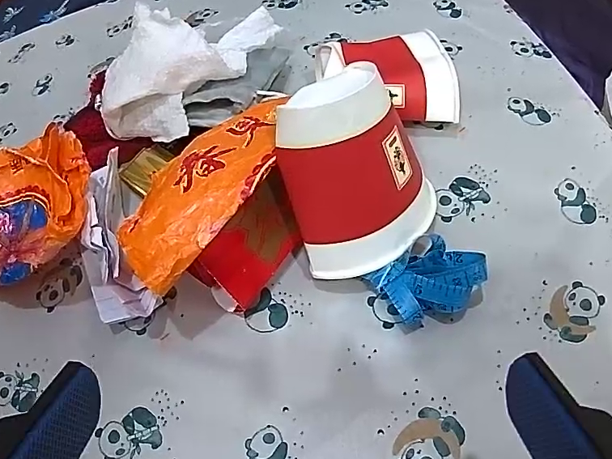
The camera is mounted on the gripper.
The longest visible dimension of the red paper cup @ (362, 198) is 9.2 cm.
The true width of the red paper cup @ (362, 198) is 6.4 cm.
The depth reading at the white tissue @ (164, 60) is 29.9 cm.
